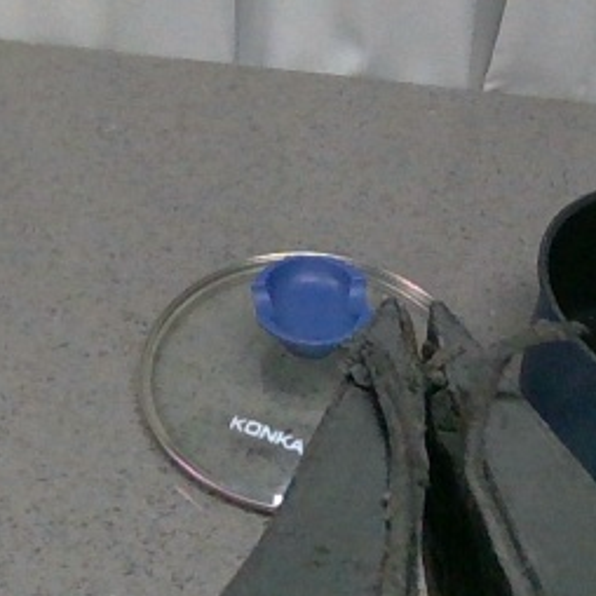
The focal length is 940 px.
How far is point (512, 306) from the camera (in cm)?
52.7
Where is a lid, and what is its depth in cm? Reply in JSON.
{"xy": [233, 404], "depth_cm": 45.2}
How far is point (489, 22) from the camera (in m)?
0.707
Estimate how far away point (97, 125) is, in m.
0.660
